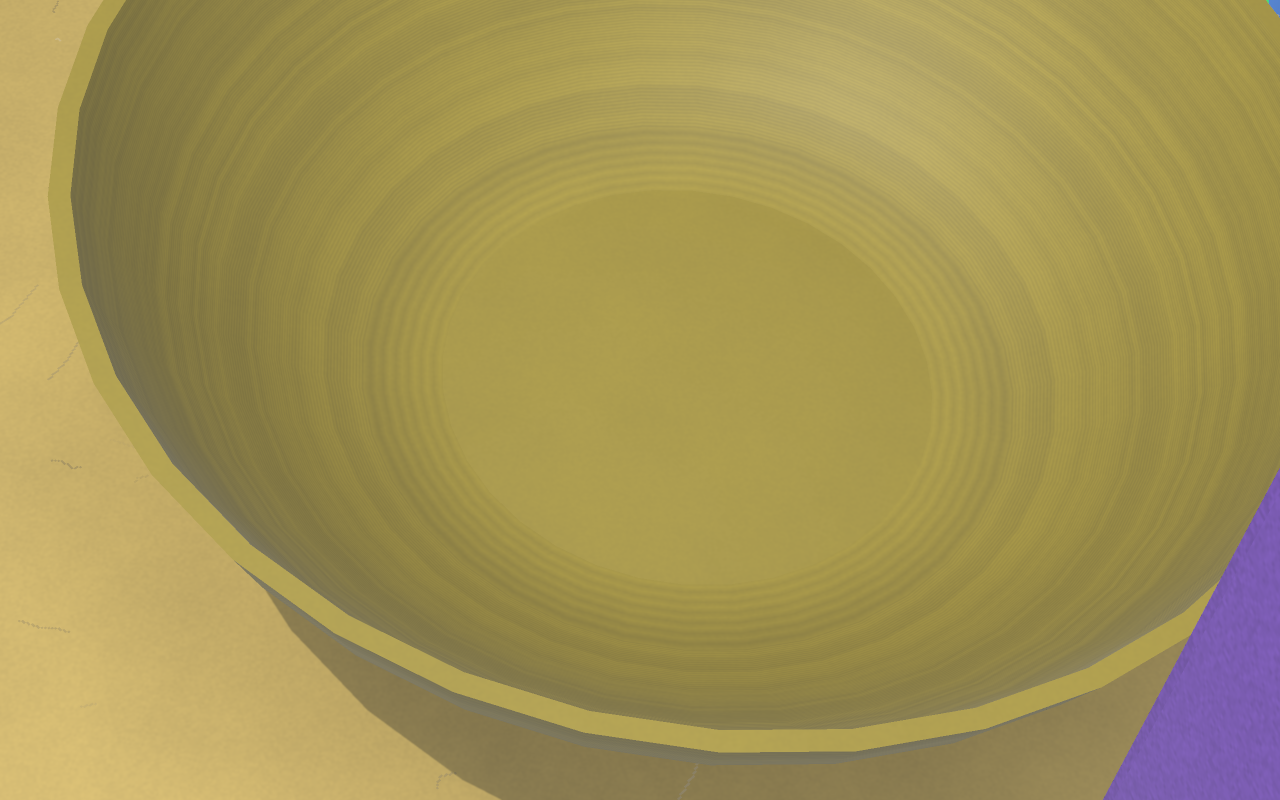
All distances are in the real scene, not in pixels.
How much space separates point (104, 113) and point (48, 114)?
69mm

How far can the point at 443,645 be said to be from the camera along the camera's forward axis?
328mm

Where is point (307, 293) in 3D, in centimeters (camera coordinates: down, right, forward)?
(-1.7, -5.2, 37.3)

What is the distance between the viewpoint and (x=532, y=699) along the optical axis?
11.29 inches

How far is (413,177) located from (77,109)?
0.071 metres

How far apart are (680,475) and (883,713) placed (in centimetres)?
6.2

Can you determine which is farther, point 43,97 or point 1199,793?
point 43,97

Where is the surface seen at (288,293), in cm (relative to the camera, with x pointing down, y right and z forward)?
(-1.6, -5.4, 37.1)

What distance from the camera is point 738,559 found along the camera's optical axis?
362 mm

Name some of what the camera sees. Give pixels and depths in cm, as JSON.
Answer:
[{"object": "bowl", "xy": [696, 341], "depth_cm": 38.5}]

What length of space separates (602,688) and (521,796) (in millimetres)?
21

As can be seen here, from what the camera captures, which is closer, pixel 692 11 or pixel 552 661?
pixel 552 661

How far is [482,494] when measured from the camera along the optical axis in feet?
1.195

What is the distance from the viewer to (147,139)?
0.353 meters

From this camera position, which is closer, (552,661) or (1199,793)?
(1199,793)

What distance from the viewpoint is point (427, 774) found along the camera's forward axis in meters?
0.340

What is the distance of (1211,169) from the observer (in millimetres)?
375

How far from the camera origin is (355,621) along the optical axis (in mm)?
291
